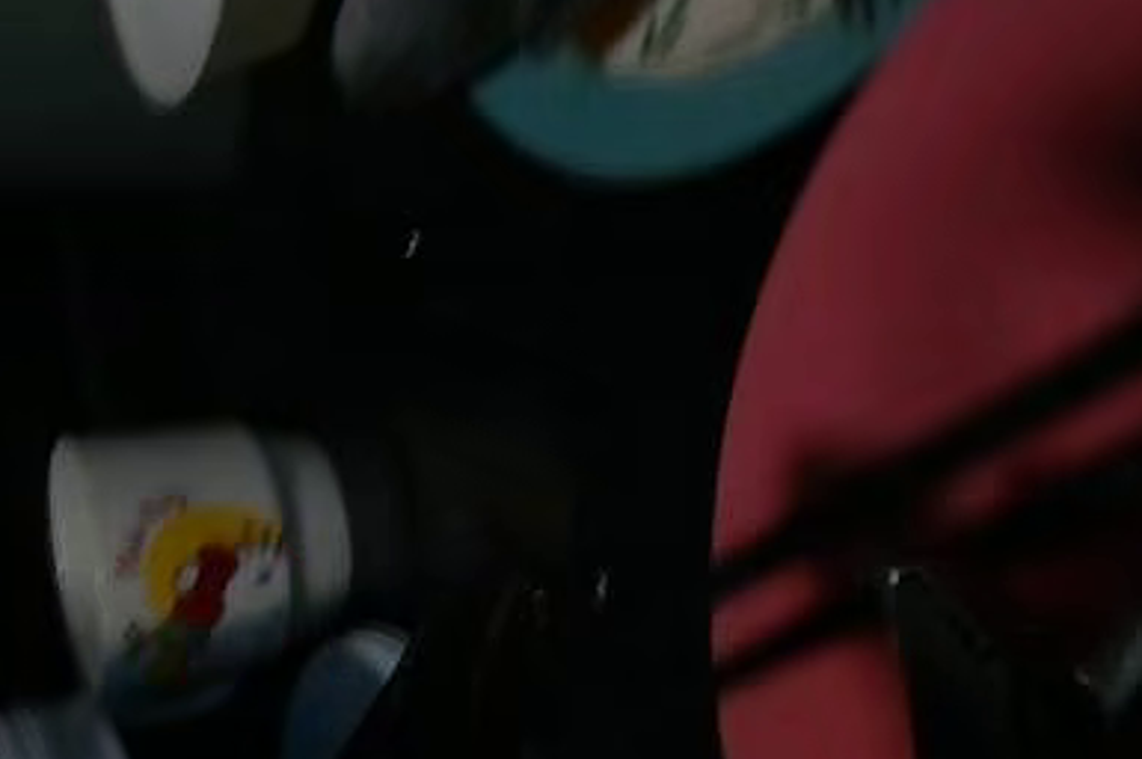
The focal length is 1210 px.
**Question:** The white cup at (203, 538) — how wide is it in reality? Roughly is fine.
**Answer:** about 97 mm

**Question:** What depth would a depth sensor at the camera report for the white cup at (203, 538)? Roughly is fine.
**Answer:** about 357 mm

